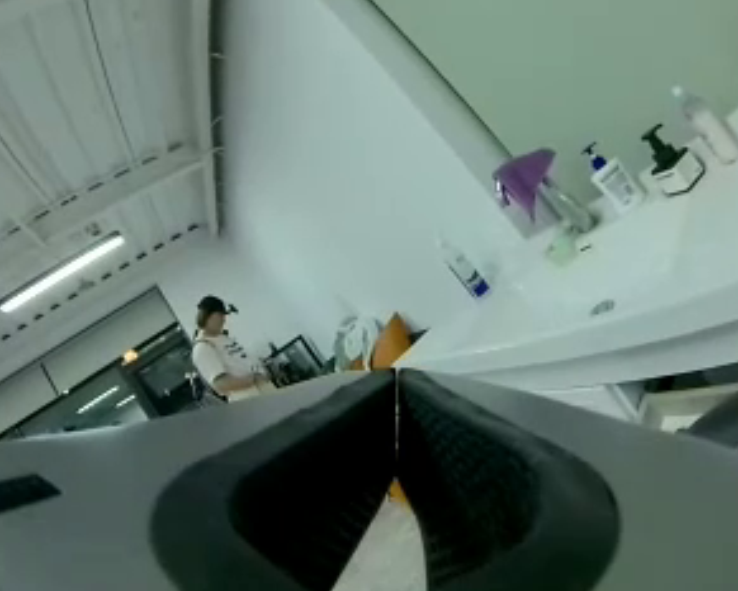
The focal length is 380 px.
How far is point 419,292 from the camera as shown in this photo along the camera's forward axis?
1789mm

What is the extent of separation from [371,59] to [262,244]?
2532 millimetres

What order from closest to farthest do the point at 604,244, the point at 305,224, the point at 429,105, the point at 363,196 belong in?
1. the point at 604,244
2. the point at 429,105
3. the point at 363,196
4. the point at 305,224

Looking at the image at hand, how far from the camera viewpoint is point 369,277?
2105 millimetres

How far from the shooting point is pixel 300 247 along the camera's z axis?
264.3 cm

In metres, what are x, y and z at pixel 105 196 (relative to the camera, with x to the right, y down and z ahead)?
(-2.027, -0.641, 2.584)

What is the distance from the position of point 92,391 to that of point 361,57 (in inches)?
187.86

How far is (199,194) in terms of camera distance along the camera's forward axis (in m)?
3.708

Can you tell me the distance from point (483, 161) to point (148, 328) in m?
4.465

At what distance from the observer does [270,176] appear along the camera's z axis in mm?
2311

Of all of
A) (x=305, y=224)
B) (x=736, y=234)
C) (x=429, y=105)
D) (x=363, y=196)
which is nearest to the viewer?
(x=736, y=234)

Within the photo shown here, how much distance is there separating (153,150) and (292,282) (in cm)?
156.7

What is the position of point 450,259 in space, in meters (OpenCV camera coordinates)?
(0.240, -0.100, 1.123)

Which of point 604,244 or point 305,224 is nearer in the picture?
point 604,244

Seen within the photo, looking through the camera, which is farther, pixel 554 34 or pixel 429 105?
pixel 429 105

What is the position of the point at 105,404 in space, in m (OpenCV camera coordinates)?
(-2.990, 1.384, 4.115)

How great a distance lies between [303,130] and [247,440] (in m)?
1.793

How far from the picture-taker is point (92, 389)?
4.097 m

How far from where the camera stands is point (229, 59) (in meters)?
1.801

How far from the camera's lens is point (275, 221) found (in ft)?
8.969

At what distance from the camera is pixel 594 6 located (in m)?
0.631

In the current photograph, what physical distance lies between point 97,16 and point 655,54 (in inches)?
88.71

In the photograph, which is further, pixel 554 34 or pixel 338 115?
pixel 338 115
